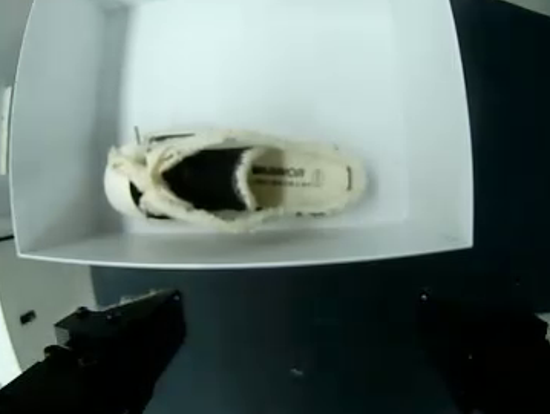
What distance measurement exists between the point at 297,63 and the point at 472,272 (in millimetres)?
322

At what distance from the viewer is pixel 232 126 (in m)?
0.339

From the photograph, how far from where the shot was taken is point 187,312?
1.186 feet

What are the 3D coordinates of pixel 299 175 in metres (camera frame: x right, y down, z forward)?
(0.024, -0.031, 0.318)

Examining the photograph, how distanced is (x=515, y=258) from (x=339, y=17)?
37.4 cm

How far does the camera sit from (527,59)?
0.308 meters

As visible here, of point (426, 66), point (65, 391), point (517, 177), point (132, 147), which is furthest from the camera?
point (517, 177)

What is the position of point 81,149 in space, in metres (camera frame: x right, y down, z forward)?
(-0.229, -0.063, 0.329)

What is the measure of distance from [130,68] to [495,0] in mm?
501

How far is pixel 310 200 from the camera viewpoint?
0.314 metres

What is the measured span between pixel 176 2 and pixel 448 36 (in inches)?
12.40

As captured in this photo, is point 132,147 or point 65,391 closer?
point 65,391

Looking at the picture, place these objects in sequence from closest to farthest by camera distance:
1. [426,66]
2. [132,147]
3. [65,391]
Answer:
[65,391] → [426,66] → [132,147]

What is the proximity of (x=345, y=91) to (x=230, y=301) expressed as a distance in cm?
26.6

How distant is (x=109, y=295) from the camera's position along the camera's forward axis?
0.370 meters

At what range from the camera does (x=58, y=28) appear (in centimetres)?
25.2

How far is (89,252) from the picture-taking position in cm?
25.3

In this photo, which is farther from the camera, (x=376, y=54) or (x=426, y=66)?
(x=376, y=54)

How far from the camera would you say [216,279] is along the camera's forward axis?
0.357 m

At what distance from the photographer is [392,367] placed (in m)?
0.354

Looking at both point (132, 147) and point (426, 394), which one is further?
point (426, 394)

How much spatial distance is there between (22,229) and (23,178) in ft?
0.154

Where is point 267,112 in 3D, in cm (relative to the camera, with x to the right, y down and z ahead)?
(-0.9, -10.0, 33.5)
